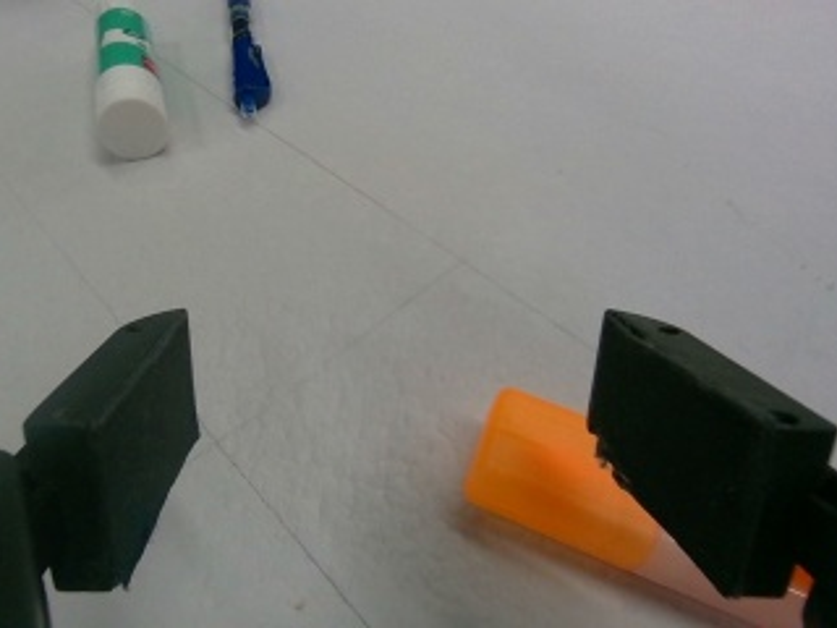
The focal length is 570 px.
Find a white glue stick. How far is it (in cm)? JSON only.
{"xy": [132, 126], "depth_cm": 20.7}
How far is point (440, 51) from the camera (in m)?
0.27
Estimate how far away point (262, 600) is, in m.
0.12
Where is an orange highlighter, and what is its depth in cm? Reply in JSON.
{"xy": [540, 482], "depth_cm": 11.5}
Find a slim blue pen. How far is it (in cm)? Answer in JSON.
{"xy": [247, 64], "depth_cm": 24.3}
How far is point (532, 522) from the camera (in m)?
0.12
